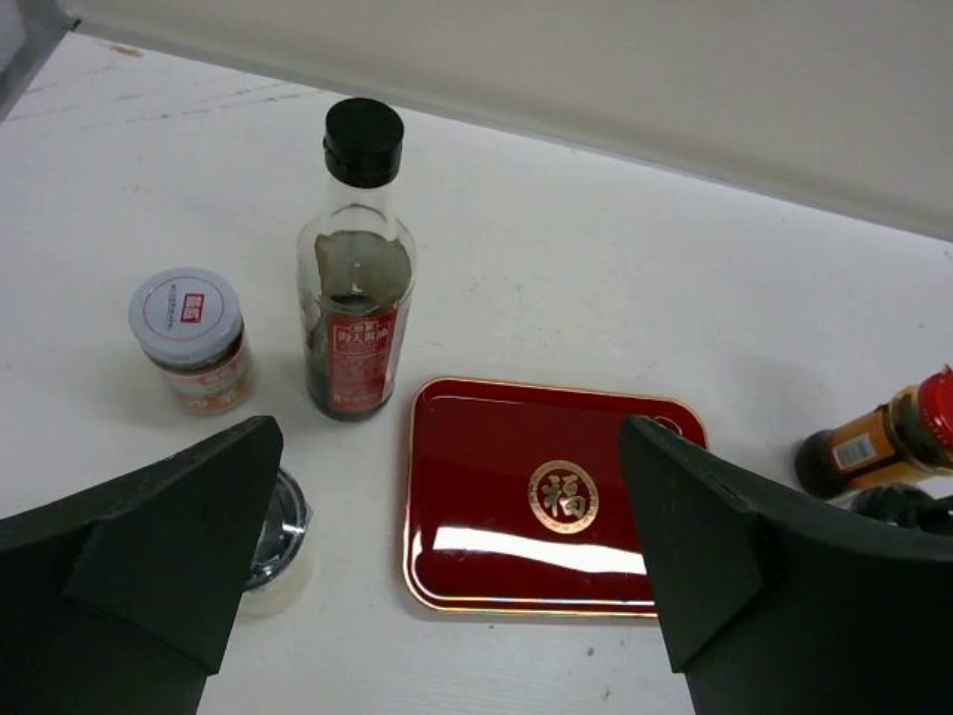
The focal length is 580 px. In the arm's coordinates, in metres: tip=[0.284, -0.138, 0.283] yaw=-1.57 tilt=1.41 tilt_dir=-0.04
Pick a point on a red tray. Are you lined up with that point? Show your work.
Red tray: pixel (517, 528)
Spot straight below the gripper: (362, 592)
Gap right in the picture ~ 0.106 m
Gap up in the picture ~ 0.046 m
Picture right, in the arm's axes = (cos(yaw), sin(yaw)) = (cos(-1.57), sin(-1.57)) = (0.001, -1.000)
Picture up, in the arm's axes = (-sin(yaw), cos(yaw)) = (1.000, 0.001)
Move = gap right * picture right + gap up * picture up = 0.106 * (0.001, -1.000) + 0.046 * (1.000, 0.001) = (0.046, -0.106) m
Goal = tip + move = (0.284, -0.138) + (0.046, -0.106) = (0.330, -0.244) m
Length of the move = sqrt(0.046**2 + (-0.106)**2) = 0.116 m
Lined up (within 0.02 m)? 0.116 >= 0.02, so no
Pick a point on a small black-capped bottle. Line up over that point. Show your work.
Small black-capped bottle: pixel (355, 249)
Spot straight below the gripper: (362, 592)
Gap right in the picture ~ -0.029 m
Gap up in the picture ~ 0.121 m
Picture right, in the arm's axes = (cos(yaw), sin(yaw)) = (cos(-1.57), sin(-1.57)) = (0.001, -1.000)
Picture up, in the arm's axes = (-sin(yaw), cos(yaw)) = (1.000, 0.001)
Move = gap right * picture right + gap up * picture up = -0.029 * (0.001, -1.000) + 0.121 * (1.000, 0.001) = (0.121, 0.029) m
Goal = tip + move = (0.284, -0.138) + (0.121, 0.029) = (0.405, -0.109) m
Length of the move = sqrt(0.121**2 + 0.029**2) = 0.124 m
Lined up before the move (within 0.02 m)? 0.124 >= 0.02, so no
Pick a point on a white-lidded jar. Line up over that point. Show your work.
White-lidded jar: pixel (186, 323)
Spot straight below the gripper: (362, 592)
Gap right in the picture ~ -0.122 m
Gap up in the picture ~ 0.131 m
Picture right, in the arm's axes = (cos(yaw), sin(yaw)) = (cos(-1.57), sin(-1.57)) = (0.001, -1.000)
Picture up, in the arm's axes = (-sin(yaw), cos(yaw)) = (1.000, 0.001)
Move = gap right * picture right + gap up * picture up = -0.122 * (0.001, -1.000) + 0.131 * (1.000, 0.001) = (0.131, 0.122) m
Goal = tip + move = (0.284, -0.138) + (0.131, 0.122) = (0.415, -0.016) m
Length of the move = sqrt(0.131**2 + 0.122**2) = 0.179 m
Lined up before the move (within 0.02 m)? 0.179 >= 0.02, so no
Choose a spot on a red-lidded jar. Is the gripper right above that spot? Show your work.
Red-lidded jar: pixel (901, 443)
Spot straight below the gripper: (362, 592)
Gap right in the picture ~ 0.353 m
Gap up in the picture ~ 0.090 m
Picture right, in the arm's axes = (cos(yaw), sin(yaw)) = (cos(-1.57), sin(-1.57)) = (0.001, -1.000)
Picture up, in the arm's axes = (-sin(yaw), cos(yaw)) = (1.000, 0.001)
Move = gap right * picture right + gap up * picture up = 0.353 * (0.001, -1.000) + 0.090 * (1.000, 0.001) = (0.090, -0.353) m
Goal = tip + move = (0.284, -0.138) + (0.090, -0.353) = (0.374, -0.491) m
Length of the move = sqrt(0.090**2 + (-0.353)**2) = 0.364 m
Lined up (within 0.02 m)? 0.364 >= 0.02, so no
